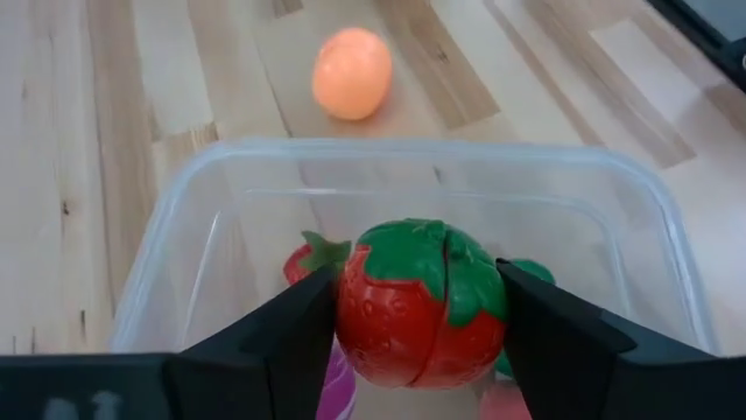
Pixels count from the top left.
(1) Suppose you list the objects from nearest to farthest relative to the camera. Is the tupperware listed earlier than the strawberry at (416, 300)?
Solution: no
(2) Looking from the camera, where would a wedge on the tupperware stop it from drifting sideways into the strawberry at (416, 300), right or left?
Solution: right
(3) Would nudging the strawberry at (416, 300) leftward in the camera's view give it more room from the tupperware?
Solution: no
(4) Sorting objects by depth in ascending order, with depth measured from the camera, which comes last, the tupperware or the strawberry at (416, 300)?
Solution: the tupperware
